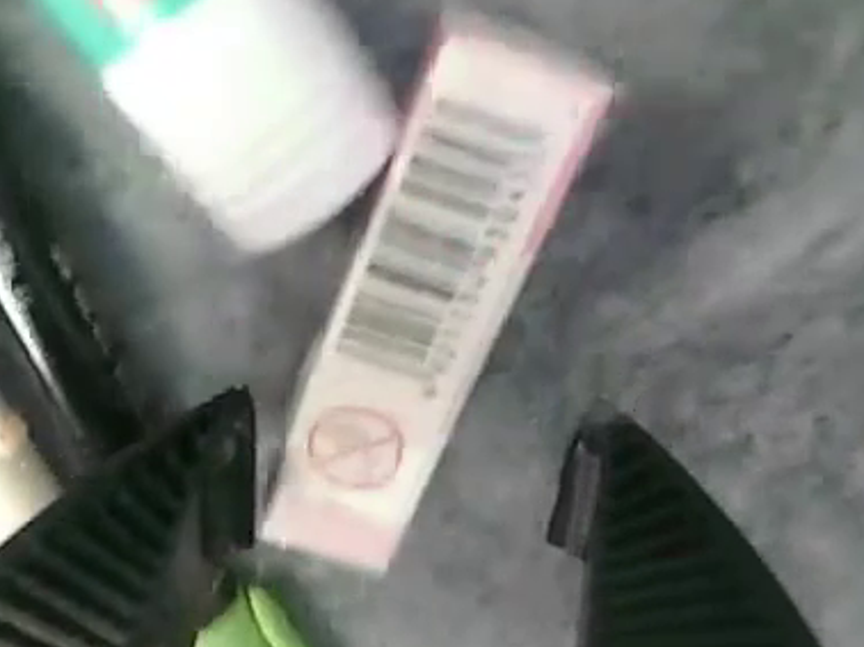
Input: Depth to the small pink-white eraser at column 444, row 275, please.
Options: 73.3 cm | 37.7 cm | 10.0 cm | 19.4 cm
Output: 10.0 cm
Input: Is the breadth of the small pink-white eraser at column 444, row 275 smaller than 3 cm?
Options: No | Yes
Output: Yes
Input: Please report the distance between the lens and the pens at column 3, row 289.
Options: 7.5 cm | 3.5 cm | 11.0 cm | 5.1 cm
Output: 11.0 cm
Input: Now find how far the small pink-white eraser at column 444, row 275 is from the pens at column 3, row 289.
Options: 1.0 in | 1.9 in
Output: 1.9 in
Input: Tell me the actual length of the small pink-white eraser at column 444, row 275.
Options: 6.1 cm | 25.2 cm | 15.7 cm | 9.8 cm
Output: 6.1 cm
